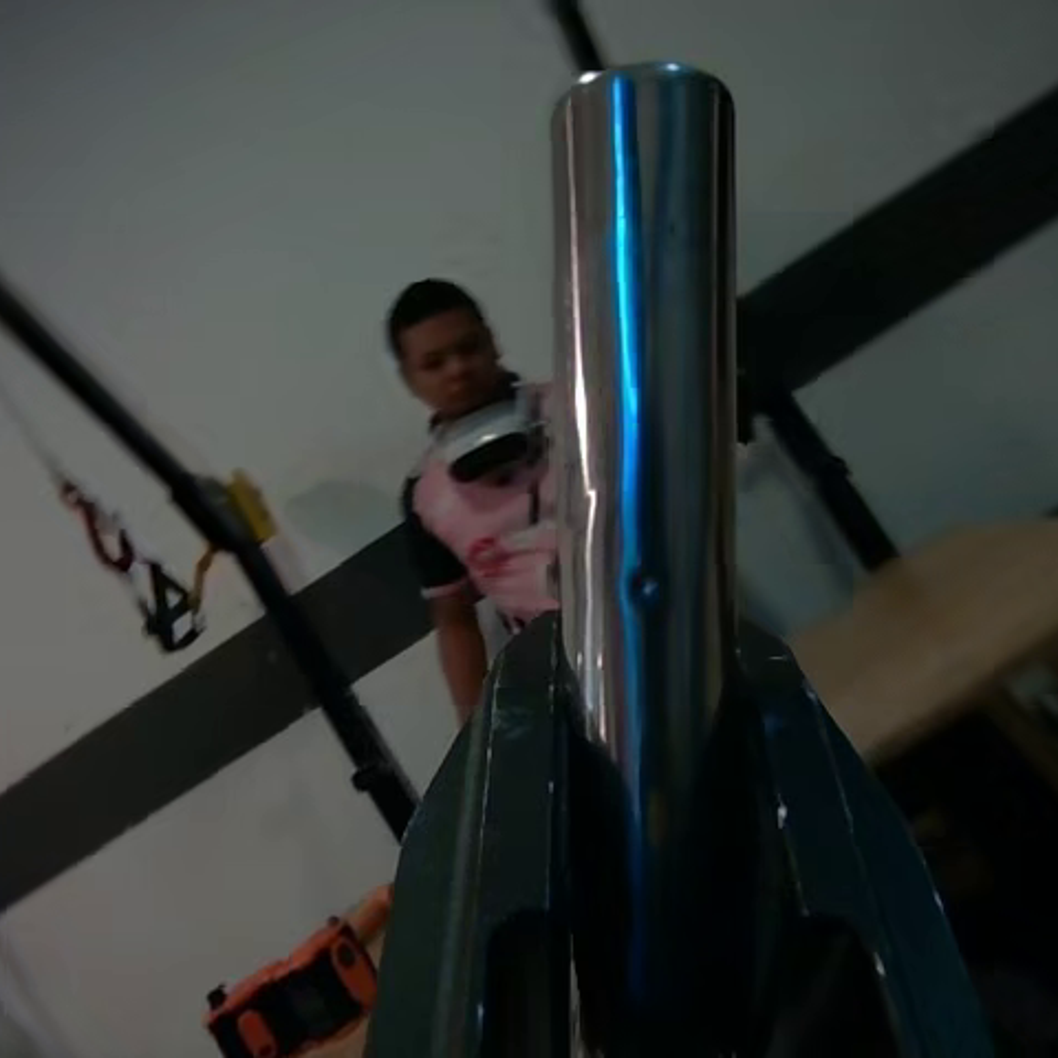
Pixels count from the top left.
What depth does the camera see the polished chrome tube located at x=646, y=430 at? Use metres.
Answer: 0.080 metres
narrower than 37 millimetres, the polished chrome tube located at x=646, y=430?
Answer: yes
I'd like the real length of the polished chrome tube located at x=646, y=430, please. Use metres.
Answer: 0.087 metres
